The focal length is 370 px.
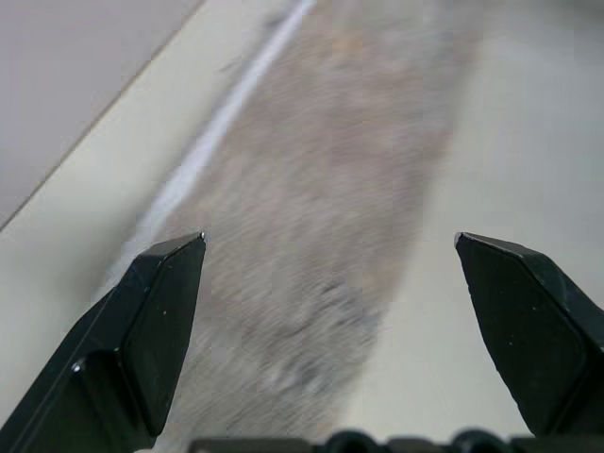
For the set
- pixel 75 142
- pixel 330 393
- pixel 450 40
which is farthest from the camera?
pixel 450 40

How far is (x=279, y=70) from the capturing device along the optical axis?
0.740 ft

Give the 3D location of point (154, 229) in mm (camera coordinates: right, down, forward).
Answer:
(-69, 1, 174)

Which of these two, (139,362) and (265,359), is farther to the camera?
(265,359)

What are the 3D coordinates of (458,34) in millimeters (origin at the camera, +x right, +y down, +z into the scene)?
(109, -135, 257)

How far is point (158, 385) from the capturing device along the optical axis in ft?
0.230

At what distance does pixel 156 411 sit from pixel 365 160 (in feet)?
0.533

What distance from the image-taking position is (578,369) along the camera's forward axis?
0.061 meters

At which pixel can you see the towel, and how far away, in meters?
(322, 188), 0.191 meters

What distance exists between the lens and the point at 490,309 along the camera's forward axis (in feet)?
0.289

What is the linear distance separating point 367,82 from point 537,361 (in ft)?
0.637

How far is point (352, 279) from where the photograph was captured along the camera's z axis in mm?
172

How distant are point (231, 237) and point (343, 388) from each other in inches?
3.25

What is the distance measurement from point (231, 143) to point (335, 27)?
0.117 metres

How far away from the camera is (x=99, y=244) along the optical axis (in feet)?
0.557

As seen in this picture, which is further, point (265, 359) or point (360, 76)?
point (360, 76)

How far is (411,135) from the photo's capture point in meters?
0.213

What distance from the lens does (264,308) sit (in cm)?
16.2
